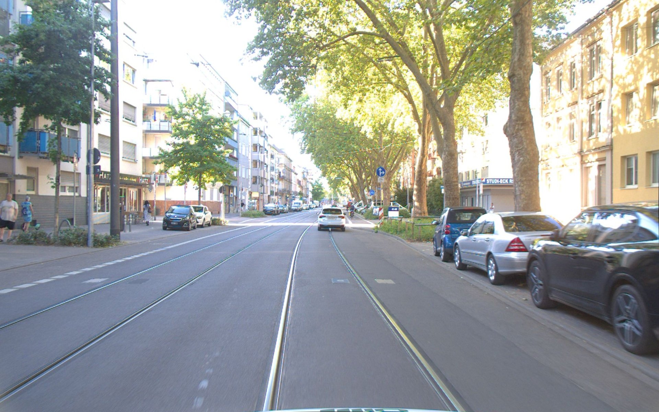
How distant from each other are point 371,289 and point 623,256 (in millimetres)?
4876

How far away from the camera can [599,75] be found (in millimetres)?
35020

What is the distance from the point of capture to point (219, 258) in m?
16.2

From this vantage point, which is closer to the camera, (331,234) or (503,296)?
(503,296)

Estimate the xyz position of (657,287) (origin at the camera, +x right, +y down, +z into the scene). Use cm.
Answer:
(330, 82, 566)

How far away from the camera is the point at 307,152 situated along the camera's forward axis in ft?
248

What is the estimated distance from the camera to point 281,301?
899cm

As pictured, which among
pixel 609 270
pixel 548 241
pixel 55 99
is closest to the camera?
pixel 609 270

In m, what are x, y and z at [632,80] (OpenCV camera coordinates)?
(16.42, -6.42, 30.60)

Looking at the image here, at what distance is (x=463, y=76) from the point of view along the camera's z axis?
1894cm

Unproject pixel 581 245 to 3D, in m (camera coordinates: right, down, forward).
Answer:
(3.30, 0.55, 7.42)

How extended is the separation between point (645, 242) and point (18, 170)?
28307 mm

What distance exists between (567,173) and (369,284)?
32.9m

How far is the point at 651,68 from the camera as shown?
28686 mm

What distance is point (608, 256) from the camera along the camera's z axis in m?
6.70

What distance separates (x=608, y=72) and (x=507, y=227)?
27.2 m

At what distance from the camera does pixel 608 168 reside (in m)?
33.3

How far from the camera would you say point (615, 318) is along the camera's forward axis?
6.51m

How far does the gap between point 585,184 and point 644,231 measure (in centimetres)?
3355

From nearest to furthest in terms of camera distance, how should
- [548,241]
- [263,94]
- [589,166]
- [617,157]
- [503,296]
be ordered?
[548,241]
[503,296]
[263,94]
[617,157]
[589,166]

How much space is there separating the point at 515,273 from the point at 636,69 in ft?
78.9

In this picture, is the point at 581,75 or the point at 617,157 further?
the point at 581,75

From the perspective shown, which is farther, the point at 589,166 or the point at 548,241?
the point at 589,166
